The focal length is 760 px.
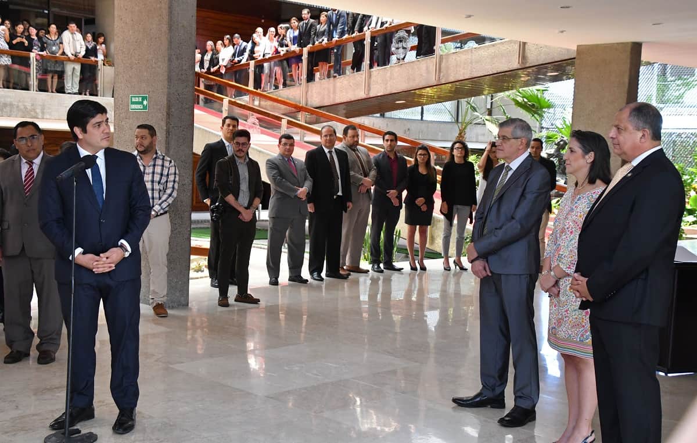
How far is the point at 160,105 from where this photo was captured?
716cm

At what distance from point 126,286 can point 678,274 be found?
3.86 meters

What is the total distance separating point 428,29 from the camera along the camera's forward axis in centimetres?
1434

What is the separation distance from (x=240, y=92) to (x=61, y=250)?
1122cm

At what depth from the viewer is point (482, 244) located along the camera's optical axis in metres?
4.41

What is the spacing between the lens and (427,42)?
47.5 ft

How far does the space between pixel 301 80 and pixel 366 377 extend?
12.6 m

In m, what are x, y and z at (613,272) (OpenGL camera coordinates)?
(1.08, -0.21, -3.09)

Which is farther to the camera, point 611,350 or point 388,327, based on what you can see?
point 388,327

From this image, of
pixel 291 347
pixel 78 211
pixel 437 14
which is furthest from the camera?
pixel 437 14

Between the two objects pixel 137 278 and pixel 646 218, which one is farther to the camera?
pixel 137 278

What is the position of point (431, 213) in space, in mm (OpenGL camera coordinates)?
(1123, 106, -10250)

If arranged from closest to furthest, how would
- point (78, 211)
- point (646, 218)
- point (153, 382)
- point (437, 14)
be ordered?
point (646, 218), point (78, 211), point (153, 382), point (437, 14)

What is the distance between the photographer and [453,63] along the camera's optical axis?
545 inches

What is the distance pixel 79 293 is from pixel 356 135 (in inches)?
240

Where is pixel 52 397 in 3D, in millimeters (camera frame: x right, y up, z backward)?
(-1779, -1060, -4543)

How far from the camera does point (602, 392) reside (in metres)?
3.31

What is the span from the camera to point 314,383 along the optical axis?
502cm

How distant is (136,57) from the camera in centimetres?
729

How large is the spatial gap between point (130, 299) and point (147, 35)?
3932 millimetres

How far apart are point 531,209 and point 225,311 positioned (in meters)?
3.78

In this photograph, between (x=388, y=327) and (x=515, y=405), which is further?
(x=388, y=327)

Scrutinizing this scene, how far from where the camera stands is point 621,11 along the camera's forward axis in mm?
8133
